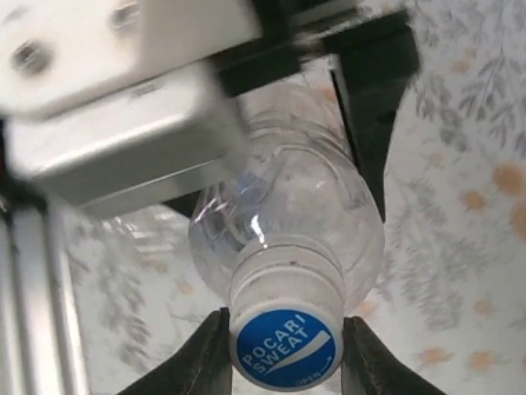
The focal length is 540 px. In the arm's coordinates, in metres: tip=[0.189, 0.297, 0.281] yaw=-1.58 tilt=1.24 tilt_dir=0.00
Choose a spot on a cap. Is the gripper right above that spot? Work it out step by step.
Cap: at (286, 348)
Where the gripper would land: (290, 325)
Offset right in the image ≈ 0.000 m
Offset up in the image ≈ -0.013 m
Image right, in the arm's axes = (cos(yaw), sin(yaw)) = (cos(-1.58), sin(-1.58)) = (-0.009, -1.000)
Image up, in the arm's axes = (-sin(yaw), cos(yaw)) = (1.000, -0.009)
Move = offset right × image right + offset up × image up = 0.000 × (-0.009, -1.000) + (-0.013) × (1.000, -0.009) = (-0.013, 0.000) m
Goal = tip + move = (0.189, 0.297) + (-0.013, 0.000) = (0.176, 0.297) m
Length of the move = √((-0.013)² + 0.000²) = 0.013 m
Lined up (within 0.02 m)? 0.013 < 0.02, so yes
